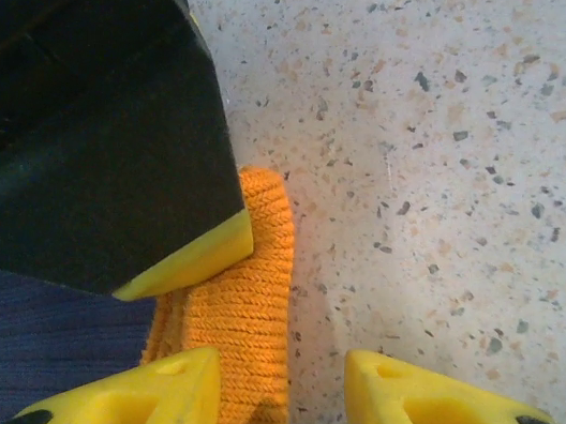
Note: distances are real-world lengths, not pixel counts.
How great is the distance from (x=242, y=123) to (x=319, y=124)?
0.027 m

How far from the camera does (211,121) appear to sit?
0.209 feet

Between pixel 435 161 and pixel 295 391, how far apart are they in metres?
0.074

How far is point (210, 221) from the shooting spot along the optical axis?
83 mm

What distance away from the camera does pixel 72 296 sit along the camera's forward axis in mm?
151

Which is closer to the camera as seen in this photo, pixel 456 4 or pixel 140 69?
pixel 140 69

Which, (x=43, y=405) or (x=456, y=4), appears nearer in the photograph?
(x=43, y=405)

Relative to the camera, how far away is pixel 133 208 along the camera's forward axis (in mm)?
71

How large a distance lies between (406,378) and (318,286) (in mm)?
46

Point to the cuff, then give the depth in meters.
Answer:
(254,294), 0.110 meters

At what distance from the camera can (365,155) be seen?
11.6 cm

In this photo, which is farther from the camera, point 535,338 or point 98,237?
point 535,338

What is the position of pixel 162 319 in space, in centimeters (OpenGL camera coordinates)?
(-3.5, -3.2, -12.1)

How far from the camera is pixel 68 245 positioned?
0.231 ft

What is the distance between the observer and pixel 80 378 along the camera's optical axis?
143 millimetres

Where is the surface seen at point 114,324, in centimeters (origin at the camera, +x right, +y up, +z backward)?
(-5.8, -3.9, -14.2)

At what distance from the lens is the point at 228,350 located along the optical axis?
4.23 inches

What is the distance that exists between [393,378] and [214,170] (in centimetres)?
4.9
